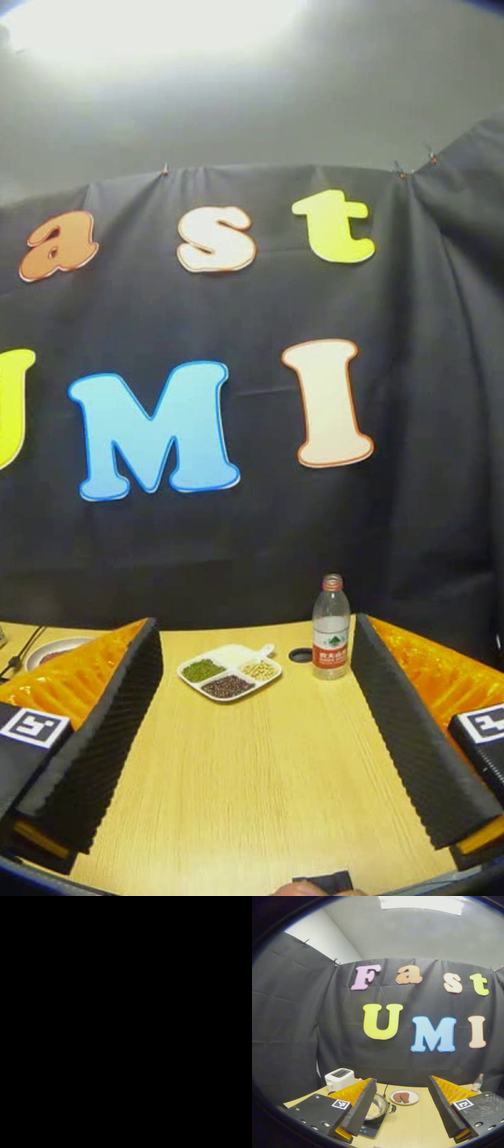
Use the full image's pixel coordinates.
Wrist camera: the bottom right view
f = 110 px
(1) distance from camera to the spot at pixel (369, 989)? In inches, please. Digits only.
Solution: 38.8
(2) Roughly how far is the spot at pixel (361, 1091) from the white toaster near (339, 1079) in the actual scene? In inches, please. Digits only.
Solution: 24.9
(3) Looking at this photo, what's the depth of the white toaster near (339, 1079)? In inches, please. Digits only.
Solution: 23.5
(4) How far off is the spot at pixel (380, 941) from whoever took this picture? In inches, please. Digits only.
Solution: 68.8
(5) If I'm looking through this camera, how far away is the spot at pixel (361, 1091)? In inches, please. Digits only.
Solution: 4.1
(6) Does the gap between the lens and the spot at pixel (371, 980) exceed 20 in? Reply YES or NO.
Solution: YES
